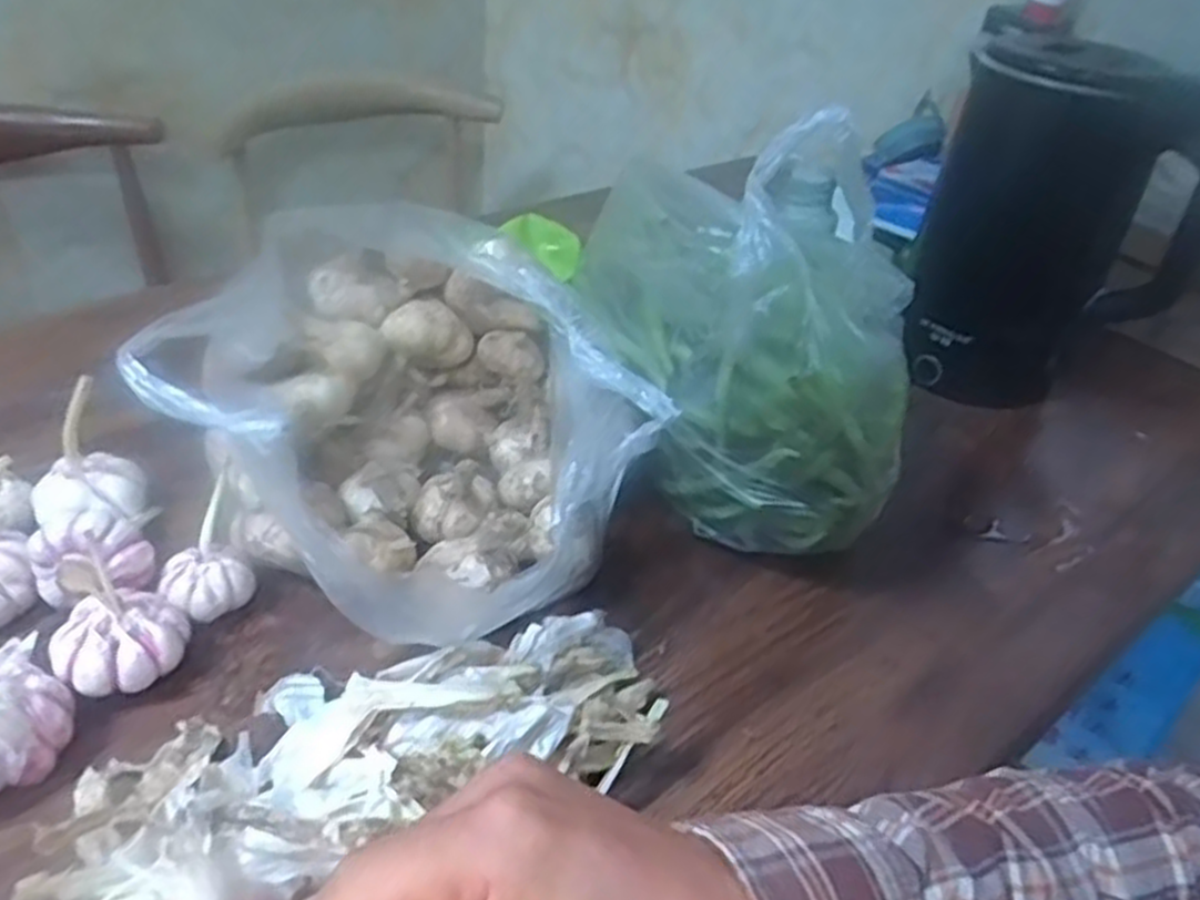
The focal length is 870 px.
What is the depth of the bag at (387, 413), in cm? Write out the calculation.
Endpoints: (265, 227), (591, 575)
True size ≈ 26.8 cm
Size in pixels = √((591 - 265)² + (575 - 227)²) = 477 px
Depth = focal length × true size / size in pixels = 870 × 26.8 / 477 = 48.9 cm
